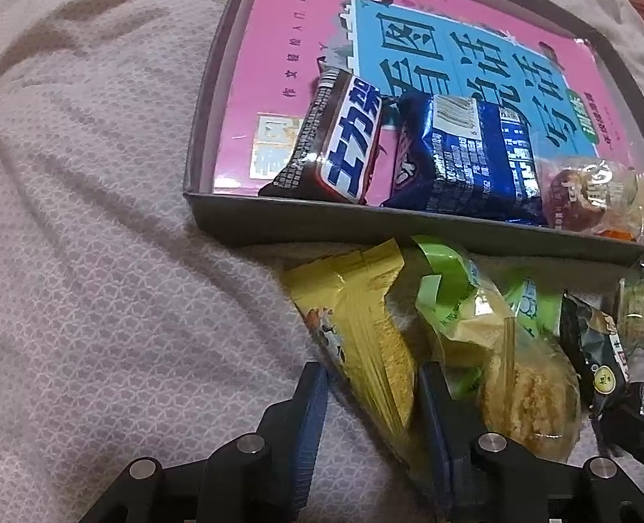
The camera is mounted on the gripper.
1. please estimate depth for the spot at [78, 316]
I need it in cm. Roughly is fine. Write numbers in words.
Ten centimetres
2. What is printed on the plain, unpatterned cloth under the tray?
The cloth isn't plain; it has a fine repeating pattern.
3. Give me the range from the camera to the point at [347, 146]. I need it in cm. Roughly is fine. Write numbers in words.
Twelve centimetres
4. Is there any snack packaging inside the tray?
Yes, there is.
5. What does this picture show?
A black two-fingered gripper is at a yellow packet on a patterned cloth, next to other wrapped snacks and a grey tray holding a book and more snacks.
